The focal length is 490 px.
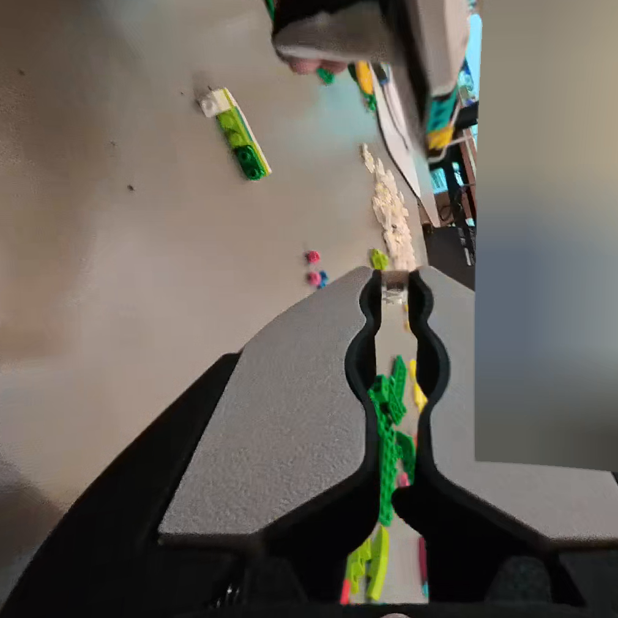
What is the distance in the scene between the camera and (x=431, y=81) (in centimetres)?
12.9

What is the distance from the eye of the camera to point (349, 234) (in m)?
0.358

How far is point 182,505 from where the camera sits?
7.2 centimetres

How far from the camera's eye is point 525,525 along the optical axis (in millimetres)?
61

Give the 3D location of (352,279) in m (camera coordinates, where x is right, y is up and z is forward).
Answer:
(0.013, 0.007, 0.119)

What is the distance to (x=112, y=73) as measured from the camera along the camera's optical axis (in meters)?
0.174

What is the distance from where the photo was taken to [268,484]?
2.87 inches

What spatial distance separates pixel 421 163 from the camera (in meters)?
0.825

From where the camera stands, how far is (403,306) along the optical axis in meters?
0.448

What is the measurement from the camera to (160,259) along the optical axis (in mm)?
170
